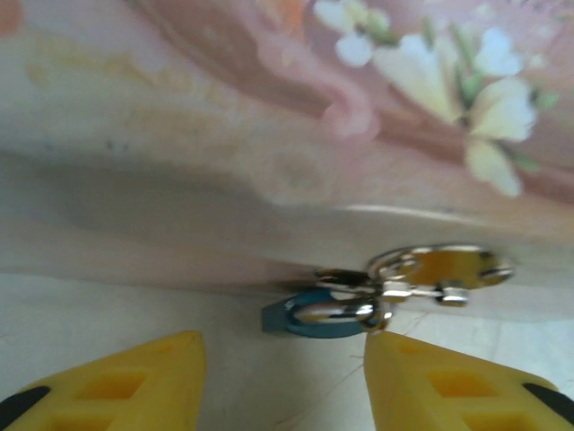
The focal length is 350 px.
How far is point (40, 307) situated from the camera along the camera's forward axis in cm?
9.9

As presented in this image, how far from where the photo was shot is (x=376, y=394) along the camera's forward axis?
8.4cm

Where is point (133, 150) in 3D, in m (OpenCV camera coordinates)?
(-0.016, -0.007, 0.039)

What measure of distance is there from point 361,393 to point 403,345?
4.5cm

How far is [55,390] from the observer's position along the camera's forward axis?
6.2 cm

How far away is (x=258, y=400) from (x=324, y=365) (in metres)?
0.02

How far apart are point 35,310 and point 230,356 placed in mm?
57

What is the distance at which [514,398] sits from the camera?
0.06m

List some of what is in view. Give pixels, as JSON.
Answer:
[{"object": "padlock", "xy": [314, 319]}]

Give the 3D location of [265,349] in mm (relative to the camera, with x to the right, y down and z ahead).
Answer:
(-5, 42, 111)

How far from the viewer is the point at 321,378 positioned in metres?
0.11

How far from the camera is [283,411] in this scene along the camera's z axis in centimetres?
10.7

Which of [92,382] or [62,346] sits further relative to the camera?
[62,346]

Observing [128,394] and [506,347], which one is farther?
[506,347]

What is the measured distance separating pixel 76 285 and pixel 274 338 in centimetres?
6.2

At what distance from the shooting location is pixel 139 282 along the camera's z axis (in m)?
0.10

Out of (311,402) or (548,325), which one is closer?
(311,402)

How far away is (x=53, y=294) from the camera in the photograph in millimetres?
101
